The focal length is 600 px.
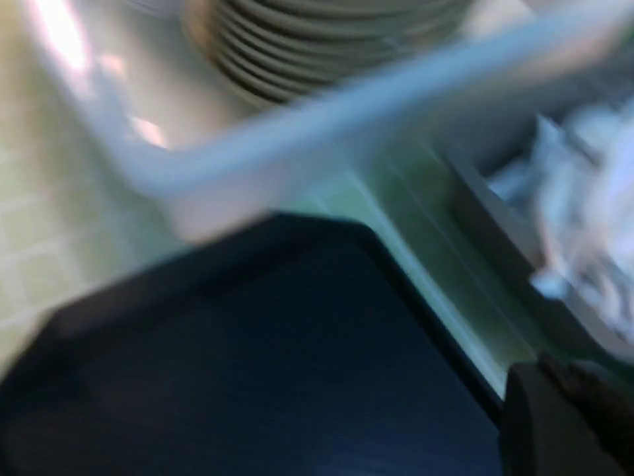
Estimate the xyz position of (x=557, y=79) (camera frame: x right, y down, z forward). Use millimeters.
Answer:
(174, -115, 434)

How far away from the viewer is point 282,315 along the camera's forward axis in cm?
42.2

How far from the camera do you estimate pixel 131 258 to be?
16.79 inches

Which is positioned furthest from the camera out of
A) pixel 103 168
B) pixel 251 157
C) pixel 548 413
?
pixel 103 168

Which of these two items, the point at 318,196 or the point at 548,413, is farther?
the point at 318,196

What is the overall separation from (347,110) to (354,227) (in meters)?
0.131

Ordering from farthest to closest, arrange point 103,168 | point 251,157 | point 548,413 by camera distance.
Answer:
point 103,168 → point 251,157 → point 548,413

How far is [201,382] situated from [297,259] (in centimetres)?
11.1

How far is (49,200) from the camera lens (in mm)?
446

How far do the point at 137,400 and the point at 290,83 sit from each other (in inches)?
9.04

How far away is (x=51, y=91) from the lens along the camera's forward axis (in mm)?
499

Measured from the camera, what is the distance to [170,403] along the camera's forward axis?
388mm

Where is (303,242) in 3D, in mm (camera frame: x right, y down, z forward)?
(-10, 3, 448)

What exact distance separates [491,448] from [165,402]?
21.3 cm

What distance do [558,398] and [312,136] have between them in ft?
0.862

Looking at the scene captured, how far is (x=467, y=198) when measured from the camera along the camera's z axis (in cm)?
41.5

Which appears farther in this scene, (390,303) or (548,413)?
(390,303)

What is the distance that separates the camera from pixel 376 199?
1.562ft

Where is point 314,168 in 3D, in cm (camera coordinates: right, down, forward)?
(-0.2, -4.7, 40.9)

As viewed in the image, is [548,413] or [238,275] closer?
[548,413]

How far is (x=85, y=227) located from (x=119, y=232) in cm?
2.5

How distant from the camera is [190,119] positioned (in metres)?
0.494

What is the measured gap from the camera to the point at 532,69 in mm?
428
